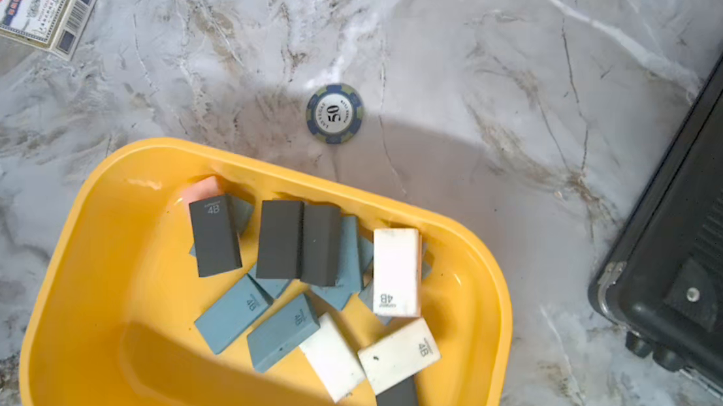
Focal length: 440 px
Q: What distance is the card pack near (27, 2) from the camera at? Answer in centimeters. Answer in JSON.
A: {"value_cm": 32.1}
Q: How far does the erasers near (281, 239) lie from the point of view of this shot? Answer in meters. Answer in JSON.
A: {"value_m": 0.262}
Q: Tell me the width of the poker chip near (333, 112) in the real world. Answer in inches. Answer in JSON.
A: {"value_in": 1.6}
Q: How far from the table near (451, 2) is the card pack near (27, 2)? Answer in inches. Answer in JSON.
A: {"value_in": 12.2}
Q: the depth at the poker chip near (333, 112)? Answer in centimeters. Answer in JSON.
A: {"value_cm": 30.6}
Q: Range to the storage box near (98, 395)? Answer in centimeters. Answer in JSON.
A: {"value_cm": 25.9}
